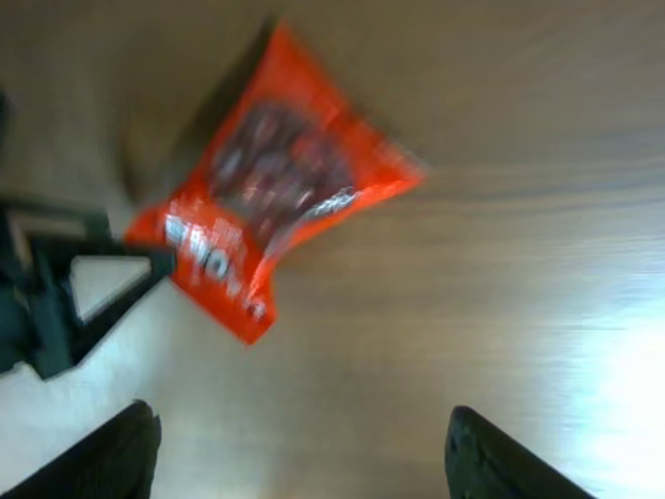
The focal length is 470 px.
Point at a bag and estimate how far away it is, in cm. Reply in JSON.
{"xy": [297, 168], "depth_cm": 26.8}
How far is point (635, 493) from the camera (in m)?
0.30
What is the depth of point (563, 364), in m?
0.28
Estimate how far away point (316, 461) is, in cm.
36.4
